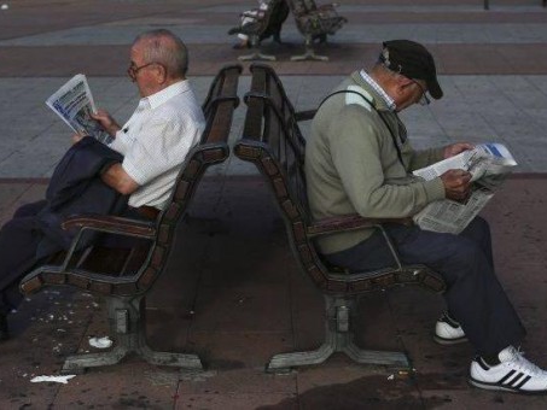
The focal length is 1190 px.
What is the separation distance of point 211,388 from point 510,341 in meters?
1.14

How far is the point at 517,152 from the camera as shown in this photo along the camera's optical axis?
866 cm

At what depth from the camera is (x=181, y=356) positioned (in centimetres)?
471

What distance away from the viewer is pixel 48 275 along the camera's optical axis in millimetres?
4509

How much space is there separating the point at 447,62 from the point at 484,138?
4.28m

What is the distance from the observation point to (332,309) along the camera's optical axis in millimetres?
4636

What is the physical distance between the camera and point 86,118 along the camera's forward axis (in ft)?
17.2

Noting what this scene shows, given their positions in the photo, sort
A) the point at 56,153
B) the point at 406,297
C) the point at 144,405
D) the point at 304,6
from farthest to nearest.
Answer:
the point at 304,6 → the point at 56,153 → the point at 406,297 → the point at 144,405

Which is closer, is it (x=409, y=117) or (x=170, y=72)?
(x=170, y=72)

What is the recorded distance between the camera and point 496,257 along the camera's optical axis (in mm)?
6155

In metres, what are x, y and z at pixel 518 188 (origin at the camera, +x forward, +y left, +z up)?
(7.59, -1.56, 0.10)

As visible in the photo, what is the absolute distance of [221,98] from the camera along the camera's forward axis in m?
5.51

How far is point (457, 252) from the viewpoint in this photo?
4.42m

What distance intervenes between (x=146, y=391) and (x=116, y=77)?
27.2ft

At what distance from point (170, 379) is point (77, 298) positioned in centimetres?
105

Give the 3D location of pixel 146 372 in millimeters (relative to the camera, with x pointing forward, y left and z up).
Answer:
(4712, 501, -660)

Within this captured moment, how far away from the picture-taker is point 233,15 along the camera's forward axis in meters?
20.7

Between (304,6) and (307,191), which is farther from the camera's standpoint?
(304,6)

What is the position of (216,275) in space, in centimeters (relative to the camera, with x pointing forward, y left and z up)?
(588, 28, -35)

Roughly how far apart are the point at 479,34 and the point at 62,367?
12707 mm

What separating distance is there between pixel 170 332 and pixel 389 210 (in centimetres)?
125

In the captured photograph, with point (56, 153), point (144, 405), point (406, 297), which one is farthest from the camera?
point (56, 153)
